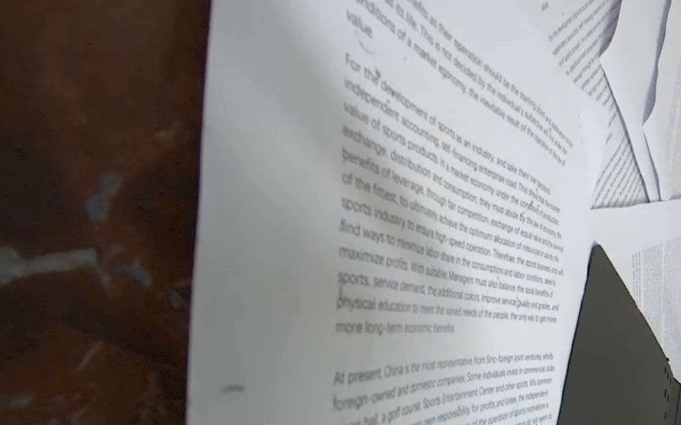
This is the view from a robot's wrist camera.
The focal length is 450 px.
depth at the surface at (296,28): 11.8 centimeters
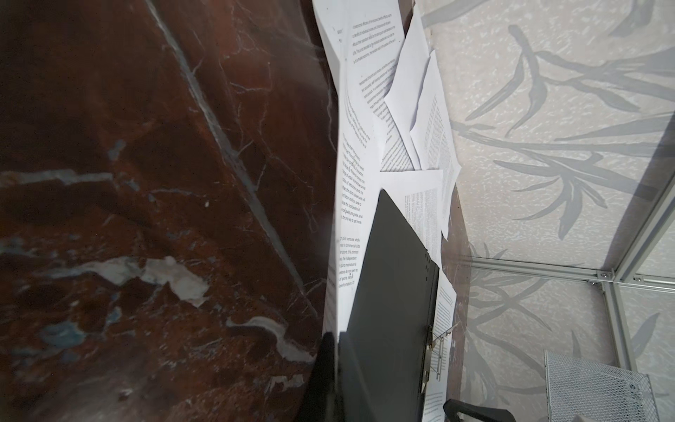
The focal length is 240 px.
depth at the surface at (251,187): 14.0 centimeters
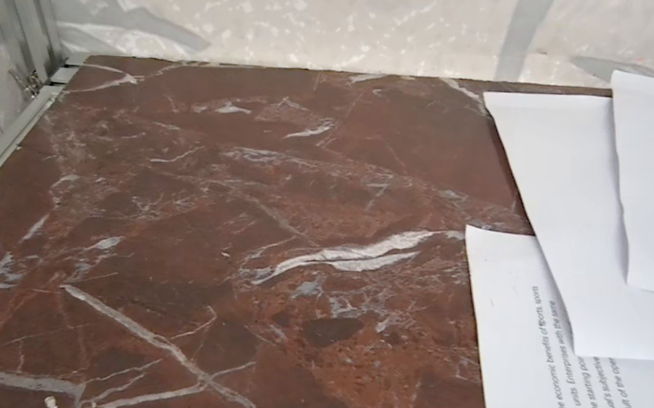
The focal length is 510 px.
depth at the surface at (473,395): 20.8 centimeters
